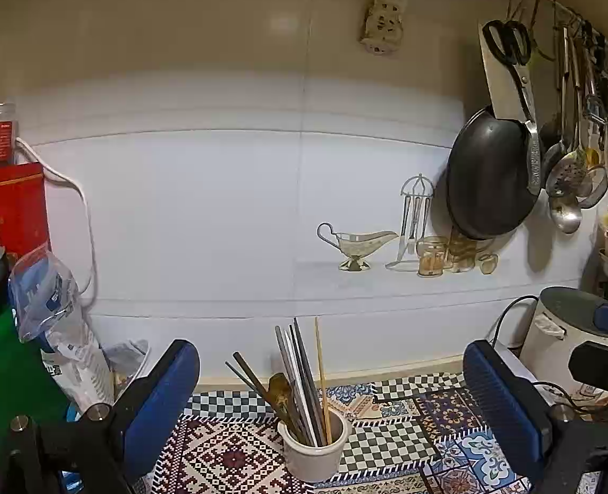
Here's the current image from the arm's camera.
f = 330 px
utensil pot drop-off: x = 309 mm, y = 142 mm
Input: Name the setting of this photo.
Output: a kitchen counter against a tiled wall
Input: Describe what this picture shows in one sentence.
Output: A two-fingered gripper is open in front of a kitchen counter with a pot of chopsticks and utensils on a patterned covering, with a dark pan, scissors and ladles hanging on the right.
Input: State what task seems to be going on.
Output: possibly reaching for utensils in a pot
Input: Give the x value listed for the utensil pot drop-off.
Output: 309 mm
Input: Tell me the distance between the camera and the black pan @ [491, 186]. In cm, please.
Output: The black pan @ [491, 186] sits about 44.3 cm away.
